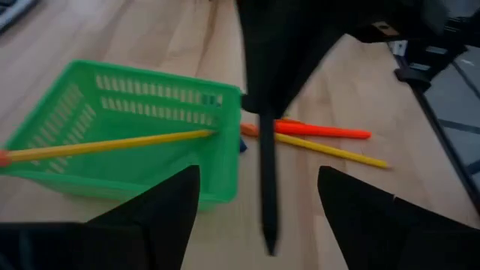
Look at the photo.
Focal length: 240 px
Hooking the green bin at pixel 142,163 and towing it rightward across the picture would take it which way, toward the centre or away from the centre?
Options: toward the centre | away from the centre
toward the centre

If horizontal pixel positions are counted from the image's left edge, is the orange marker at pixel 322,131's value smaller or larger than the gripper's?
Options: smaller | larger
larger

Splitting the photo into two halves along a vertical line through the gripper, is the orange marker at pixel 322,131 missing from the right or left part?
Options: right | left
left

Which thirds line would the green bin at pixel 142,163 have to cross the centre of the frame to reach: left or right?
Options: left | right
right

